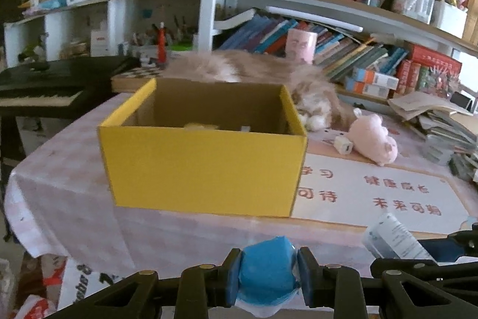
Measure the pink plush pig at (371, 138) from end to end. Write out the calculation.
Real size ≈ 10.7 cm
Edge pixels: (358, 117), (386, 164)
Size in the image = sqrt((386 - 358)^2 + (164 - 117)^2) = 55 px
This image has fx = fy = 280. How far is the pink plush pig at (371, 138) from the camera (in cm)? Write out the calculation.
Depth = focal length * real size / size in the image = 280 * 10.7 / 55 = 54.5 cm
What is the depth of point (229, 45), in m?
0.838
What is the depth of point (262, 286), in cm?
12.1
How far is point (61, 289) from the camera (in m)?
0.693
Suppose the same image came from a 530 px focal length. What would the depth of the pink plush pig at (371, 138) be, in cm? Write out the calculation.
Depth = focal length * real size / size in the image = 530 * 10.7 / 55 = 103.1 cm
